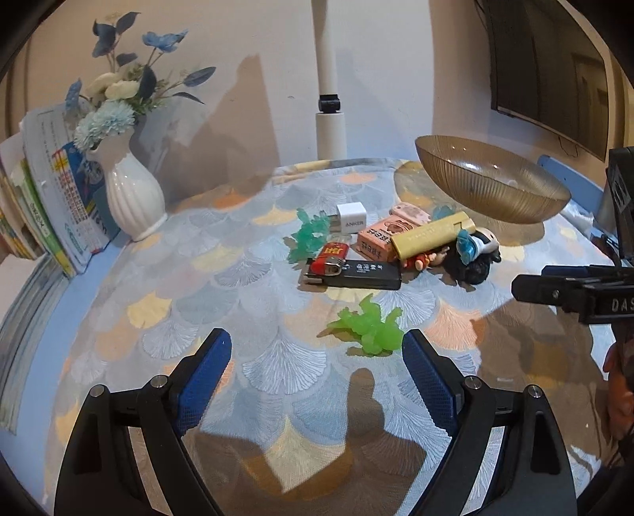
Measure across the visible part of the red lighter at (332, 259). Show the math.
True span: about 2.2 cm
Opposite edges: (318, 255), (344, 263)
Span in the image = sqrt((344 - 318)^2 + (263 - 255)^2) = 27 px
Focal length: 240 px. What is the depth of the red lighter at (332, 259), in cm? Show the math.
Distance from the camera = focal length * true span / span in the image = 240 * 2.2 / 27 = 19.6 cm
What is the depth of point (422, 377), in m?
0.086
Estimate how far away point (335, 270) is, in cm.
18.4
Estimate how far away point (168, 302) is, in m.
0.193
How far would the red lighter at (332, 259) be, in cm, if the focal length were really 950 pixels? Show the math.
Distance from the camera = focal length * true span / span in the image = 950 * 2.2 / 27 = 77.4 cm
